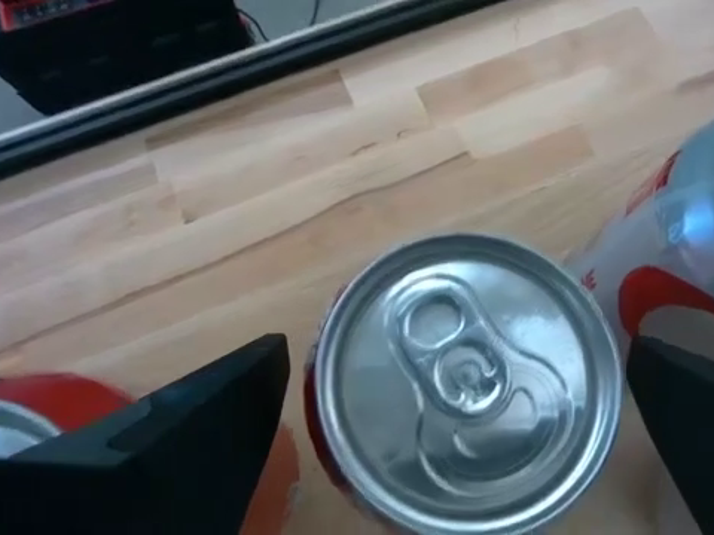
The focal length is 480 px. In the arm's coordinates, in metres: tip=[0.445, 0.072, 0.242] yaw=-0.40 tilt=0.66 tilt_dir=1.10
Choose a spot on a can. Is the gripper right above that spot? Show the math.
Can: at (469, 439)
Going straight down, the gripper lands at: (413, 404)
Gap right in the picture ≈ 0.000 m
Gap up in the picture ≈ -0.017 m
Picture right, in the arm's axes = (cos(yaw), sin(yaw)) = (cos(-0.40), sin(-0.40)) = (0.921, -0.389)
Picture up, in the arm's axes = (-sin(yaw), cos(yaw)) = (0.389, 0.921)
Move = gap right · picture right + gap up · picture up = 0.000 · (0.921, -0.389) + (-0.017) · (0.389, 0.921) = (-0.007, -0.016) m
Target = tip + move = (0.445, 0.072) + (-0.007, -0.016) = (0.438, 0.056) m
Length of the move = √((-0.007)² + (-0.016)²) = 0.017 m
Lined up (within 0.02 m)? 0.017 < 0.02, so yes
